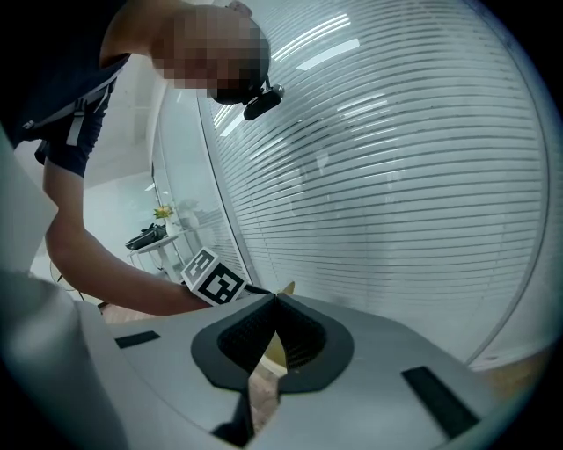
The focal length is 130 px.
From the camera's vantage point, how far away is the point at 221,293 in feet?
0.633
